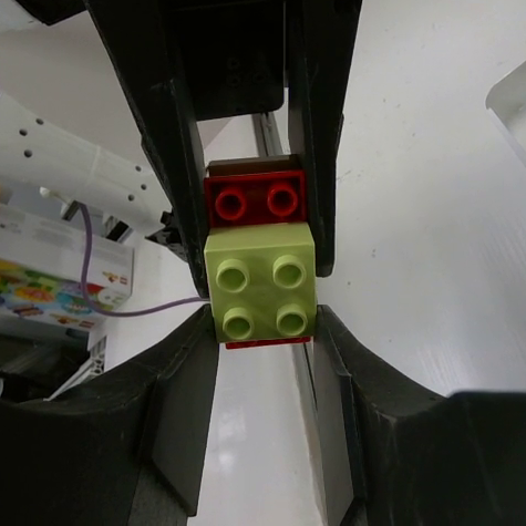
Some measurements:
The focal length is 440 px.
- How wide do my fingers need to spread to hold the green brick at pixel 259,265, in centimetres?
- 3.1 centimeters
